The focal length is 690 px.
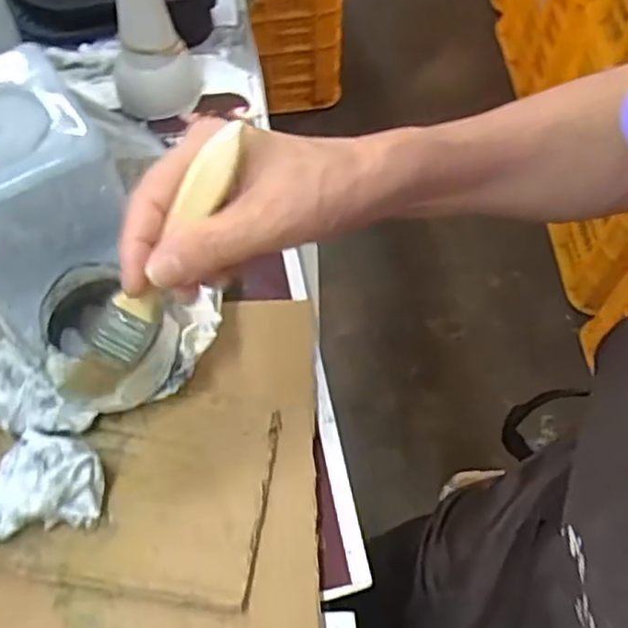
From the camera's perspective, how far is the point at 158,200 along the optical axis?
0.958 feet

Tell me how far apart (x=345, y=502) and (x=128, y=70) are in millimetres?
377

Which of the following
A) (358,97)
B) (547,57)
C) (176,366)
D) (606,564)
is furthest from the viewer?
(358,97)

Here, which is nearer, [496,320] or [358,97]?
[496,320]

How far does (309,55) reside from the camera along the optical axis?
1.528 meters

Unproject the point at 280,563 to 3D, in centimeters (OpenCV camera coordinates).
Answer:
(-1.9, 14.0, 38.5)

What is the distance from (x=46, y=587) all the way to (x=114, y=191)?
0.227 m

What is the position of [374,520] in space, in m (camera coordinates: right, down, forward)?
(0.101, 0.351, 1.173)

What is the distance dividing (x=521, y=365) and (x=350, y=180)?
44.96 inches

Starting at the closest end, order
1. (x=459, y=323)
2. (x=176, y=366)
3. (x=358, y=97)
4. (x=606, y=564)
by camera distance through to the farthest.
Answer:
(x=606, y=564)
(x=176, y=366)
(x=459, y=323)
(x=358, y=97)

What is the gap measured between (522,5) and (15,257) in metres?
1.551

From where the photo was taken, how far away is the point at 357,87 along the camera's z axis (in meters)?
1.669

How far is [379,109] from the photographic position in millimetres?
1744

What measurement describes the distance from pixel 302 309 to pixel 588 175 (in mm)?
197

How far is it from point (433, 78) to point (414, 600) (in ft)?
4.925

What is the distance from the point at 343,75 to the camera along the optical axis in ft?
5.355

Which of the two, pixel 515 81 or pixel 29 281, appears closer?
pixel 29 281

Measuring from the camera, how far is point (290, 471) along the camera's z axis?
0.413 m

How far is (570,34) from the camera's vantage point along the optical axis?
4.198 ft

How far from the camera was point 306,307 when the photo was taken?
479 millimetres

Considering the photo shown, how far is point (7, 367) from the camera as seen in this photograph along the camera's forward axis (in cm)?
42.9

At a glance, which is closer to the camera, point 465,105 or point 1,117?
point 1,117

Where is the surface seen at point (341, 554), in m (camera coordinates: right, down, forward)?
(0.015, 0.139, 0.398)
